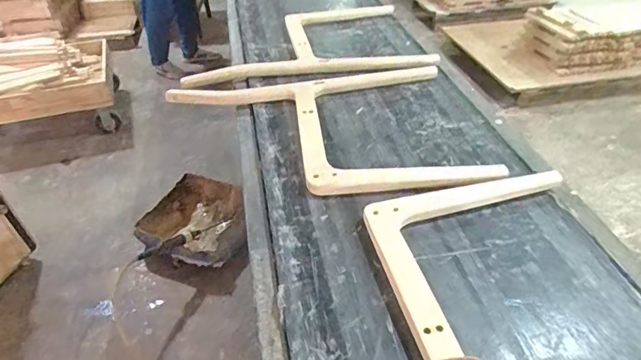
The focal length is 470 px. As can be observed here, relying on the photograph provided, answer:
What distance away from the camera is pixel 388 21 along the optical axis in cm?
180.3

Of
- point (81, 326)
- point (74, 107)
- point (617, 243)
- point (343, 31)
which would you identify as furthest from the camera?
point (74, 107)

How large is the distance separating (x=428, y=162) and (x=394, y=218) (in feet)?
0.71

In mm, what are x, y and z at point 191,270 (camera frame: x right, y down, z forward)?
(-487, 342, 1764)

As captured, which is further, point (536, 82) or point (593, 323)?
point (536, 82)

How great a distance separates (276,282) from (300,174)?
1.027ft

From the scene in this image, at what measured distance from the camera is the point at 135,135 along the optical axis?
8.195 feet

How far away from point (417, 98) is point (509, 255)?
0.58 metres

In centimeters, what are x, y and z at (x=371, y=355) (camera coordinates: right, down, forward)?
(7.6, 26.3, 70.4)

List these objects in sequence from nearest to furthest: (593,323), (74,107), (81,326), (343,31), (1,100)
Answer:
(593,323)
(81,326)
(343,31)
(1,100)
(74,107)

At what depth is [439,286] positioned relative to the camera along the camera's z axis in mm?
802

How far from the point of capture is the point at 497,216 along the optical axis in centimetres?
93.2

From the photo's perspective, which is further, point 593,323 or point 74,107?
point 74,107

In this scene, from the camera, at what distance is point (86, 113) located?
2343 millimetres

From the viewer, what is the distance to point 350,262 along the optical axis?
0.85 metres

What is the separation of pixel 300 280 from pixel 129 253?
1.22 metres

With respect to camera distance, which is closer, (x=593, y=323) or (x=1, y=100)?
(x=593, y=323)

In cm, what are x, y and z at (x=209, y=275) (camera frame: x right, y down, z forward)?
(-41.9, 36.1, 177.3)

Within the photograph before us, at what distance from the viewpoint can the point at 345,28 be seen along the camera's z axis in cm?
176.9

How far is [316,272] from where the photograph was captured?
2.733 ft

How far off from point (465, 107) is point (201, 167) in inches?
52.00

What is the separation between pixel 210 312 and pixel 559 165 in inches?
65.87

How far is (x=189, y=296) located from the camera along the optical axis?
1664 mm
